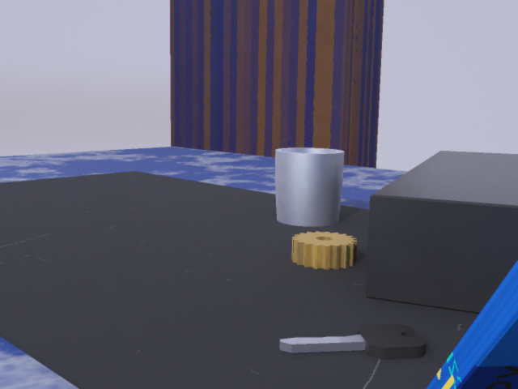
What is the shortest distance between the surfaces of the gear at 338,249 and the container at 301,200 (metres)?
0.06 m
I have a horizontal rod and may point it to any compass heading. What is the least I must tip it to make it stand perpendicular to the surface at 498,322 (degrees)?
0 deg
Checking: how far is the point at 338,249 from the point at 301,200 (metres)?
0.09 m
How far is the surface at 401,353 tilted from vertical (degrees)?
0 deg
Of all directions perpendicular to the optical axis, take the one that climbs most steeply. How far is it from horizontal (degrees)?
81 deg
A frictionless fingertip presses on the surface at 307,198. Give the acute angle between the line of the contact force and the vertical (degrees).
87 deg
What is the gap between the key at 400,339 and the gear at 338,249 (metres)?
0.08 m
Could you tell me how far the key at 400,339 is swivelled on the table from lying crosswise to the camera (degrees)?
7 deg
